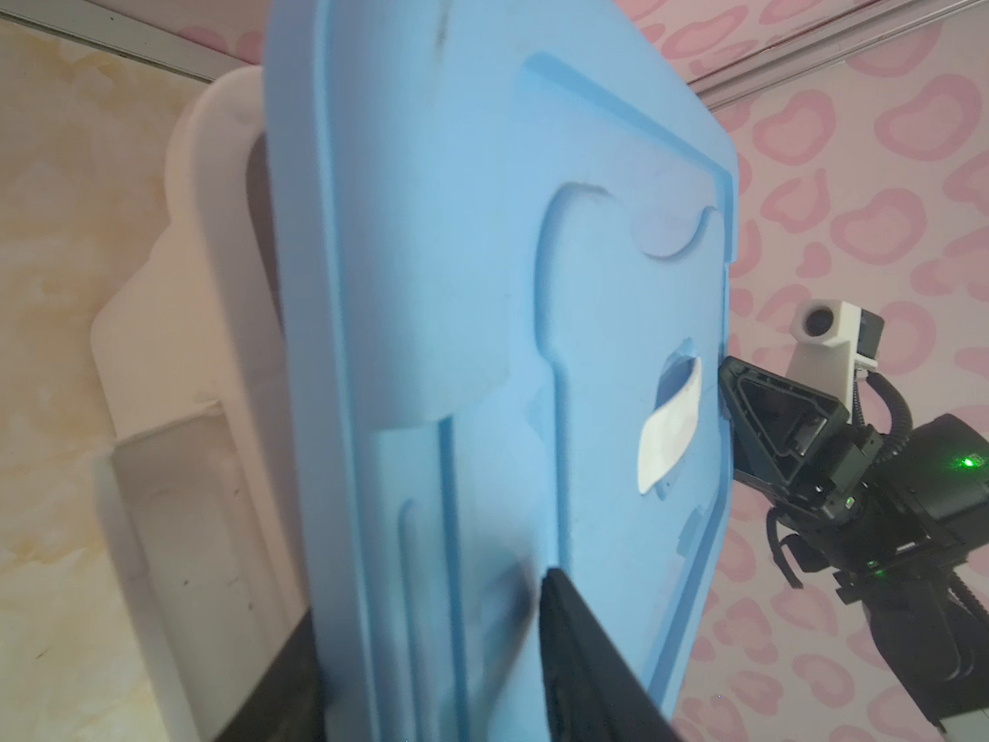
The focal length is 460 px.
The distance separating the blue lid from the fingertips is 0.080 metres.
